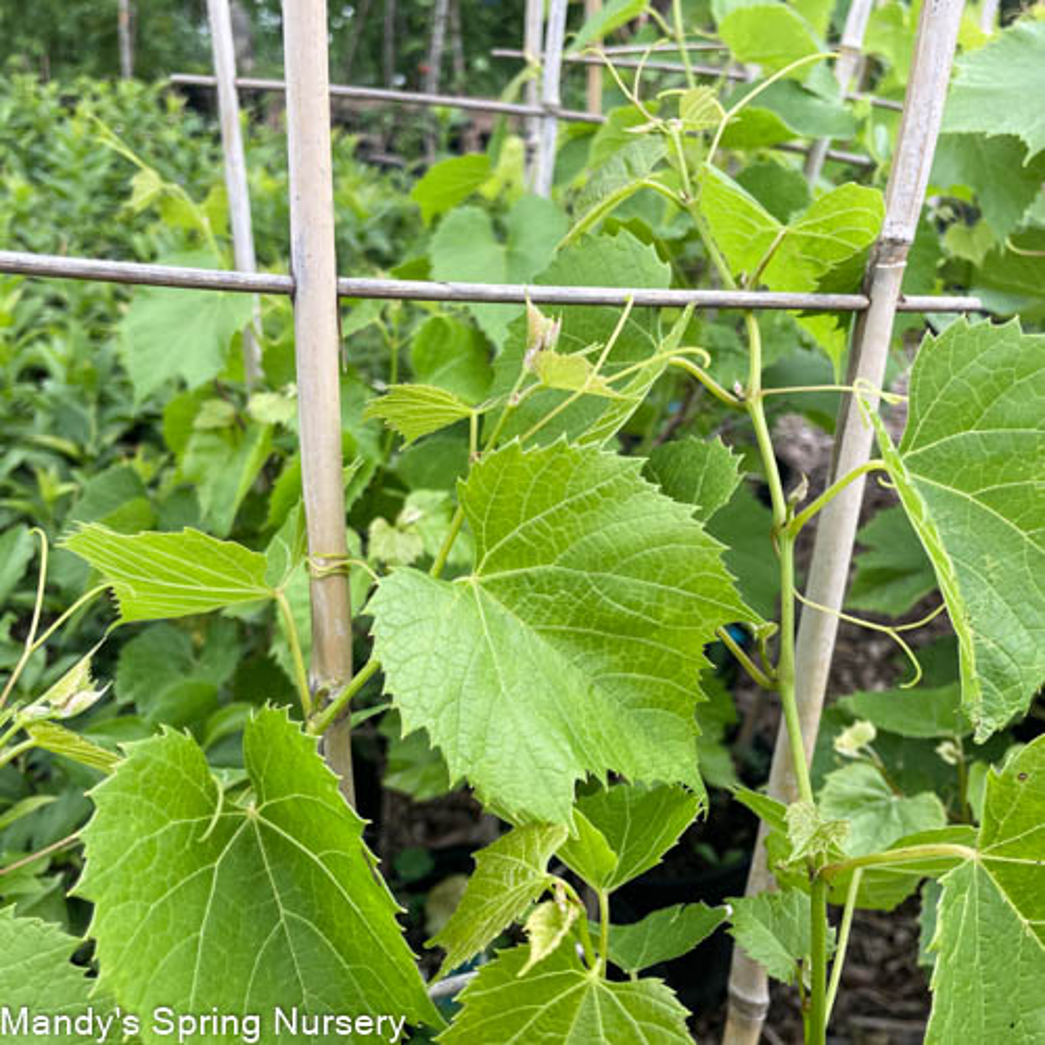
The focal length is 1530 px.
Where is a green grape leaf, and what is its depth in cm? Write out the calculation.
Location: (559, 632)
Endpoints: (479, 791), (638, 460)
Size in pixels = √((638 - 479)² + (791 - 460)²) = 367 px
Physical size ≈ 12.3 cm
Depth = focal length × physical size / size in pixels = 1530 × 12.3 / 367 = 51.3 cm
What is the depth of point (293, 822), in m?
0.513
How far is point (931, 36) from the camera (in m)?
0.555
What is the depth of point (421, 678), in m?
0.495
